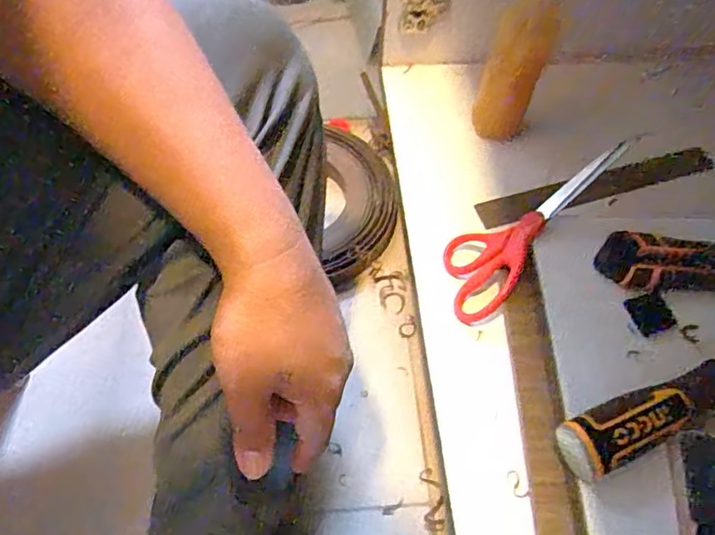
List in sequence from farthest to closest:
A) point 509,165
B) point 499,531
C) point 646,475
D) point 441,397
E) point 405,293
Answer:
point 405,293 → point 509,165 → point 441,397 → point 499,531 → point 646,475

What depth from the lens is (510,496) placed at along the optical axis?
40.6 centimetres

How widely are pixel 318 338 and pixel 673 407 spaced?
0.23 metres

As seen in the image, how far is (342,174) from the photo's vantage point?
688 mm

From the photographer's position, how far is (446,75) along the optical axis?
631mm

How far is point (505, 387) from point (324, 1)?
0.72 metres

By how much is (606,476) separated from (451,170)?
0.31 meters

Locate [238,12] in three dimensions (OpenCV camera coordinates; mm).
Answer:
(-75, -160, 364)

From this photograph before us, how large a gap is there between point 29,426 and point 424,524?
390 mm

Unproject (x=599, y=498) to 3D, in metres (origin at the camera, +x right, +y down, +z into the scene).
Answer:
(0.149, 0.143, 0.359)

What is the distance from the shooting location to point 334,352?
1.063 ft

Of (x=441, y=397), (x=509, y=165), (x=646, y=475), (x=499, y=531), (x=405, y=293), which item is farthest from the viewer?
(x=405, y=293)

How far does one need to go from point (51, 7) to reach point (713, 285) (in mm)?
457

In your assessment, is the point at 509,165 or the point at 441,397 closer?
the point at 441,397

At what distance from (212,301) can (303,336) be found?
90 millimetres

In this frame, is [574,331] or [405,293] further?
[405,293]

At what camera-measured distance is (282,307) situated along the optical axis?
11.74 inches

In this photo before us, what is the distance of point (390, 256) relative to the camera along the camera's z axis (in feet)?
2.16

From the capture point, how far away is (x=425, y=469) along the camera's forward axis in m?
0.55

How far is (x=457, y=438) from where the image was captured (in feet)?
1.43

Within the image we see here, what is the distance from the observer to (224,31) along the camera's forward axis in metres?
0.37

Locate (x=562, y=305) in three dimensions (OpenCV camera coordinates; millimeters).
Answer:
(157, 29, 444)
